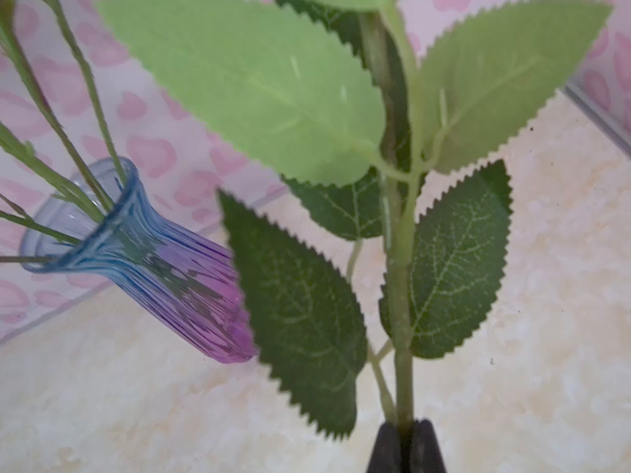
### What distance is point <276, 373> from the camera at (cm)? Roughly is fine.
7 cm.

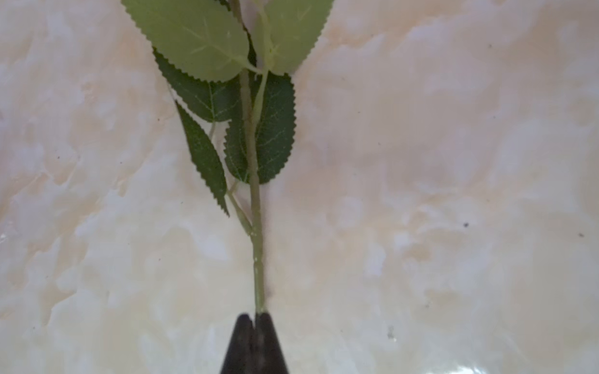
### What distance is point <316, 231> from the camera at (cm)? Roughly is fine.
15 cm.

